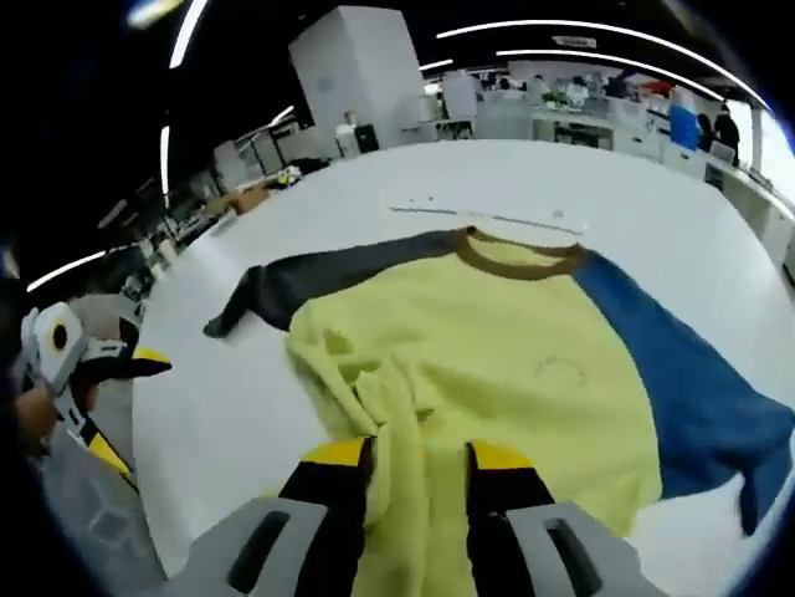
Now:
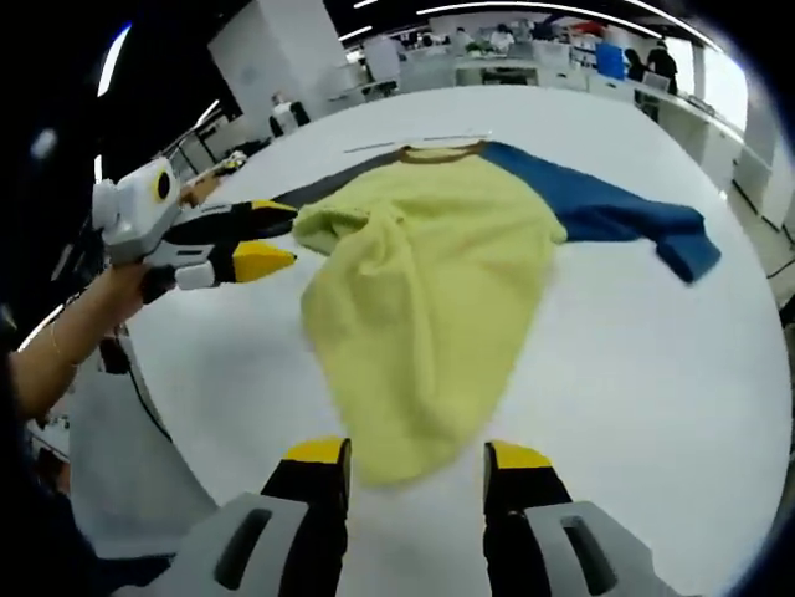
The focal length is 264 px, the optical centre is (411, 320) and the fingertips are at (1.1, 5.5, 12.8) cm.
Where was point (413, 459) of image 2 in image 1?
out of view
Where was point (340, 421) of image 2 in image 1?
out of view
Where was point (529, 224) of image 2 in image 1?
[625, 470]
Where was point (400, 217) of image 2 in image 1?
[429, 406]
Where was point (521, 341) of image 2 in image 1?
out of view
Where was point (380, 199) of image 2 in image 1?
[412, 336]
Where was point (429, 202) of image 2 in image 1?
[482, 387]
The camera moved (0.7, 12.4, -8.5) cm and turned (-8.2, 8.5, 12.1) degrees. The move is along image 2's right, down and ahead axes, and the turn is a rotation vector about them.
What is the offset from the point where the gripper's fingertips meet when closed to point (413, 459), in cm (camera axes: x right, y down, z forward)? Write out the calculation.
Same point in image 1: out of view, so can't triangulate
Depth ≈ 13.5 cm
Right of the camera ≈ 0.1 cm
Down from the camera ≈ 7.9 cm
Offset = (right, down, depth) - fingertips = (0.1, 7.9, 13.5) - (1.1, 5.5, 12.8) = (-1.0, 2.4, 0.7) cm
Between the fingers? no
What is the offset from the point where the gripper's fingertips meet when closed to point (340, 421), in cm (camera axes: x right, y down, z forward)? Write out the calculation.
Same point in image 1: out of view, so can't triangulate
Depth ≈ 16.0 cm
Right of the camera ≈ -4.6 cm
Down from the camera ≈ 6.6 cm
Offset = (right, down, depth) - fingertips = (-4.6, 6.6, 16.0) - (1.1, 5.5, 12.8) = (-5.7, 1.1, 3.2) cm
Between the fingers? no
